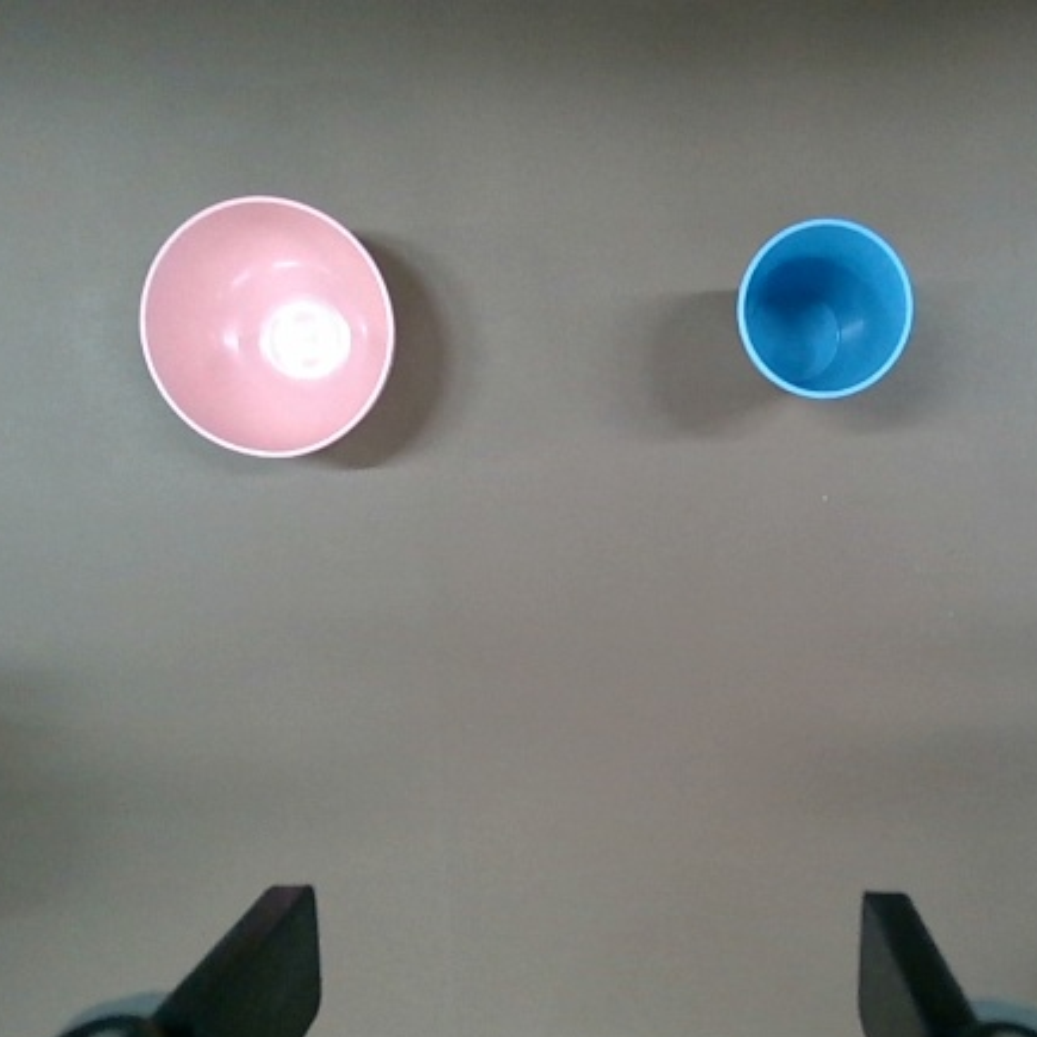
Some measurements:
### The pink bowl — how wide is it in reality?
13.3 centimetres

